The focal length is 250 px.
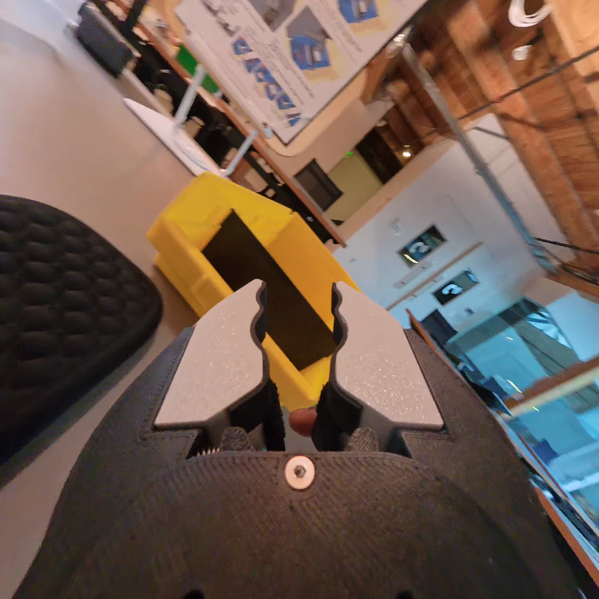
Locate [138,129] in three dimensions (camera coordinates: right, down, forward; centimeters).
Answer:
(-27.1, -28.6, 42.4)

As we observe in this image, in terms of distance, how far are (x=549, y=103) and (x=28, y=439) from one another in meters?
4.841

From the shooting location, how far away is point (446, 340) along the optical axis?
2.881 m

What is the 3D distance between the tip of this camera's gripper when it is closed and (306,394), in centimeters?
10.4

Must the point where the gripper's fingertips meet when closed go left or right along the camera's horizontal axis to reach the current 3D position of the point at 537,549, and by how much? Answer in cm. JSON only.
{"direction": "right", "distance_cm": 4.2}

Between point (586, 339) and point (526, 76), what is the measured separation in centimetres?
430.0

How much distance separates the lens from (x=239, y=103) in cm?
47.0

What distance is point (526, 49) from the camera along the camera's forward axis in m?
2.576

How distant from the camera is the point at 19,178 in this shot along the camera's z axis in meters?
0.192

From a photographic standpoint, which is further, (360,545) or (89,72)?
(89,72)

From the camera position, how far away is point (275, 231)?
0.441 metres

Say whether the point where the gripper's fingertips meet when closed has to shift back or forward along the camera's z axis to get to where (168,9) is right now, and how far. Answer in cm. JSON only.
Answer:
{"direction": "forward", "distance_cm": 29.9}

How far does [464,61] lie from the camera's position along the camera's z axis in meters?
3.573

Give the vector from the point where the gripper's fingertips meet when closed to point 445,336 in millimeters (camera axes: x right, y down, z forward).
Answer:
(1678, 428, 2733)

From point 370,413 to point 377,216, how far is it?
492.1 centimetres

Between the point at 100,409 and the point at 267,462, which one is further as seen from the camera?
the point at 100,409

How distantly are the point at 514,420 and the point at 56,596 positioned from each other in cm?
660.6

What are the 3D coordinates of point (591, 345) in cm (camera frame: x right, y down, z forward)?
(510.5, 81.1, 440.1)

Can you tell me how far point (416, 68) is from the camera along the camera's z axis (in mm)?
3461

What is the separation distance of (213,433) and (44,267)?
15.7 centimetres

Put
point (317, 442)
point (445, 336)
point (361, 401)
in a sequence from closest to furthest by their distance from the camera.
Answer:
point (361, 401)
point (317, 442)
point (445, 336)

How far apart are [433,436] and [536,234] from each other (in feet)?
19.804

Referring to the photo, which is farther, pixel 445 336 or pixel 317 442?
pixel 445 336

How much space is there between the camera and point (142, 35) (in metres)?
1.454

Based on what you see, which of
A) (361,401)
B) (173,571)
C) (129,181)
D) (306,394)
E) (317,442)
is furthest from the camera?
(129,181)

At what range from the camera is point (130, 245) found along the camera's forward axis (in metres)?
0.237

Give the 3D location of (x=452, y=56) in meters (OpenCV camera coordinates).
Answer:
(2.230, -3.544, 3.662)
